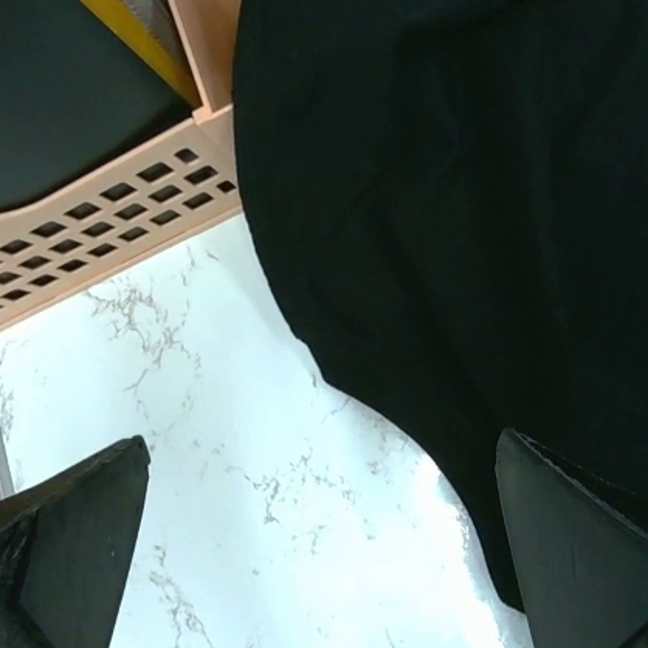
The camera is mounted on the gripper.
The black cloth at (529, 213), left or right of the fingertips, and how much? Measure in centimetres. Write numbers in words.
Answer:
nine centimetres right
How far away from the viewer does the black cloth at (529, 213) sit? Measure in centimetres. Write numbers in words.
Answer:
twenty-seven centimetres
